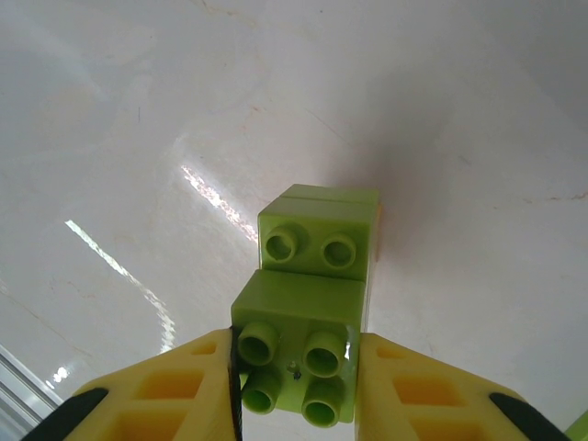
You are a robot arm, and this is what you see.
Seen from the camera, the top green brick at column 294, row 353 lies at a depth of 88 mm.
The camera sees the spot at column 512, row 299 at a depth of 167 mm.
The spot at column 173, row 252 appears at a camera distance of 210 mm.
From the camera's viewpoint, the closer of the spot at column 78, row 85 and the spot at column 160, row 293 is the spot at column 78, row 85.
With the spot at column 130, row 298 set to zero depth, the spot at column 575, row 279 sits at -74 mm.
